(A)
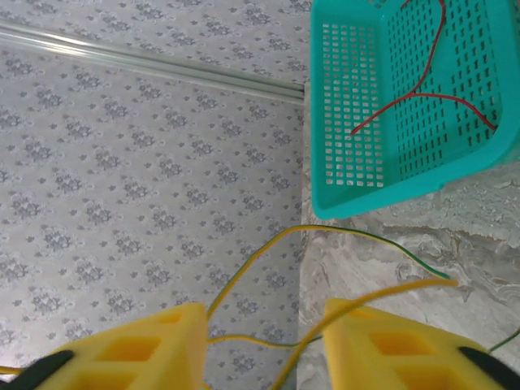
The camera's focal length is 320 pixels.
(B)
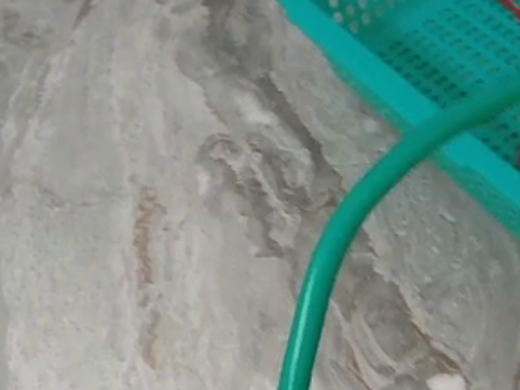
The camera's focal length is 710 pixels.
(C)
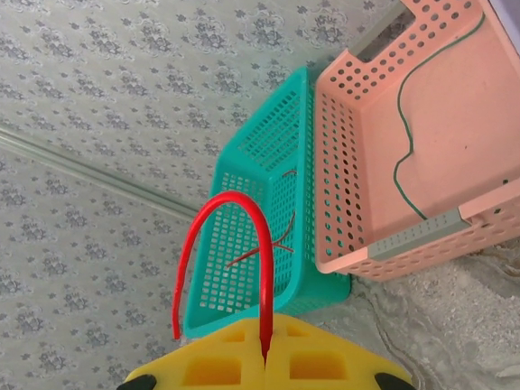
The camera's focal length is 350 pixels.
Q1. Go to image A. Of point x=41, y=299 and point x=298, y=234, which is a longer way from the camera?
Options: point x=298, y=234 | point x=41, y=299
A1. point x=298, y=234

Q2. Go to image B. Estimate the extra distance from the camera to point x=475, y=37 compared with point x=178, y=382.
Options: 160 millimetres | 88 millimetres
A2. 88 millimetres

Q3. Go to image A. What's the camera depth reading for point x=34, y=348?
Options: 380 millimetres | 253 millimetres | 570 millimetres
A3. 570 millimetres

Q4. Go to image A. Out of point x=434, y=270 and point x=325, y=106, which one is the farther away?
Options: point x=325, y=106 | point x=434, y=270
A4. point x=325, y=106

